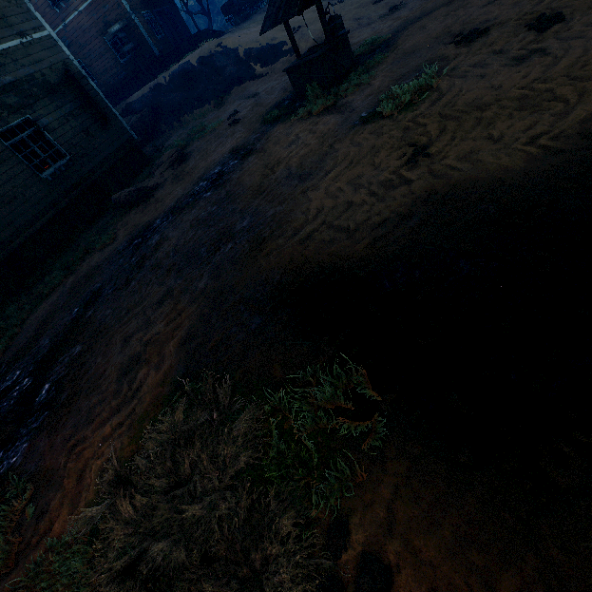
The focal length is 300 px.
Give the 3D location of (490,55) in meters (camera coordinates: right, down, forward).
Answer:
(3.18, -3.93, 4.94)

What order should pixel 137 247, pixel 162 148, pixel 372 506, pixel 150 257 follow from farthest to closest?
pixel 162 148, pixel 137 247, pixel 150 257, pixel 372 506

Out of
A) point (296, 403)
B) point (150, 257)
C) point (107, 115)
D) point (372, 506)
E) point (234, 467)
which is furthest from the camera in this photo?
point (107, 115)

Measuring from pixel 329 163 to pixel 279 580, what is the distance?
501 cm

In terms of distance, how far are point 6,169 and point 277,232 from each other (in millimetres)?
10223

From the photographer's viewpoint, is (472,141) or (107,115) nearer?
(472,141)

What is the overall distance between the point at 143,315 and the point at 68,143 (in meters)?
10.2

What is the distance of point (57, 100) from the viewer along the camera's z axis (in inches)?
420

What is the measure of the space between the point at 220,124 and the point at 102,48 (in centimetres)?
1701

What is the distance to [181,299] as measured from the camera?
174 inches

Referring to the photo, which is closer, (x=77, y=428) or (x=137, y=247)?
(x=77, y=428)

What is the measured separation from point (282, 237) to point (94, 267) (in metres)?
5.74

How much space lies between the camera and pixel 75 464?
10.5 ft

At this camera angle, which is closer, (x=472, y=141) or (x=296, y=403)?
(x=296, y=403)

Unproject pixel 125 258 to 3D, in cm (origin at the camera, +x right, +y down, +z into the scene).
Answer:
(-379, -83, 676)

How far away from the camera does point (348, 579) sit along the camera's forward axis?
1632 mm

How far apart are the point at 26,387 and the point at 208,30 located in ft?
94.7

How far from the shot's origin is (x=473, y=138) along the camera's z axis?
370cm

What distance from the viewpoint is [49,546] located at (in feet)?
8.56

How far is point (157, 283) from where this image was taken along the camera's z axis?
5.21 metres

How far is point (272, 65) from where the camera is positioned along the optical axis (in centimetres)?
1469

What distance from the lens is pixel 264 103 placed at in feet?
36.4

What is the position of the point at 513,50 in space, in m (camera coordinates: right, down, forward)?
(3.36, -3.80, 4.68)
